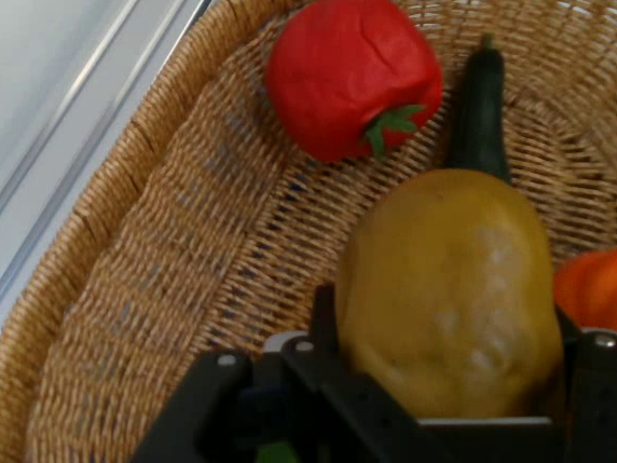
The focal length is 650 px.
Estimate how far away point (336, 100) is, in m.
0.271
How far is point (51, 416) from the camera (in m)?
0.249
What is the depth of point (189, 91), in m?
0.284
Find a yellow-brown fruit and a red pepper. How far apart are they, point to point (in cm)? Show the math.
Yellow-brown fruit: pixel (452, 296), depth: about 13.6 cm
Red pepper: pixel (353, 69), depth: about 26.9 cm
Offset across the image: about 7.5 cm
Depth offset = 26.9 - 13.6 = 13.3 cm
Distance = sqrt(offset across the image^2 + depth offset^2) = sqrt(7.5^2 + 13.3^2) = 15.3 cm
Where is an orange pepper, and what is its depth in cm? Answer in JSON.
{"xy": [606, 291], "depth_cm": 21.9}
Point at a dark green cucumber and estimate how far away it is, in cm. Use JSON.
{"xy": [481, 107], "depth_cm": 30.6}
